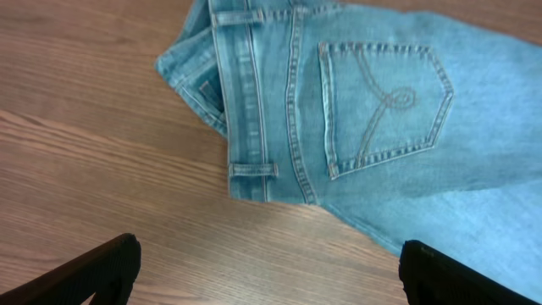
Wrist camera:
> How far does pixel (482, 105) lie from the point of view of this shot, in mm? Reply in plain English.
The estimated depth of pixel (482, 105) from the camera is 319 millimetres.
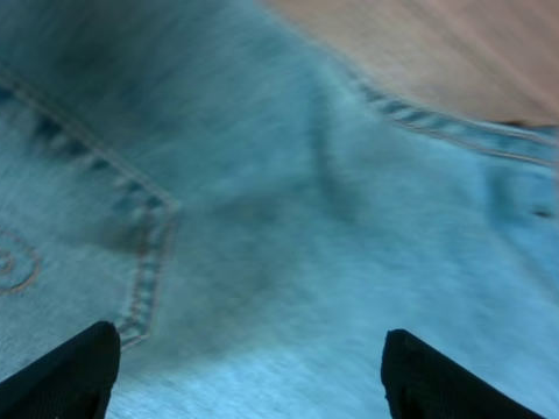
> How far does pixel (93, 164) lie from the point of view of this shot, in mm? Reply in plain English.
The estimated depth of pixel (93, 164) from the camera is 124 millimetres.
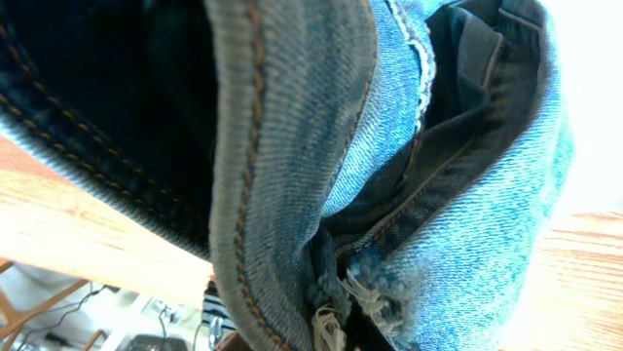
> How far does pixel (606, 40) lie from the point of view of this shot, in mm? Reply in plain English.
The estimated depth of pixel (606, 40) from the camera is 200 millimetres.
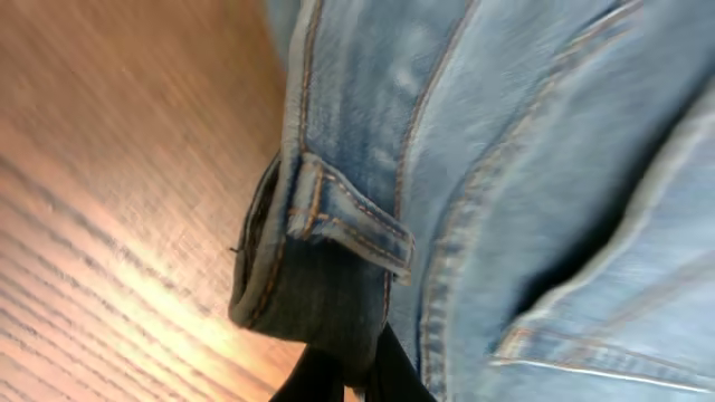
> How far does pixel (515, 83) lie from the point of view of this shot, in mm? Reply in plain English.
The estimated depth of pixel (515, 83) from the camera is 121 millimetres.
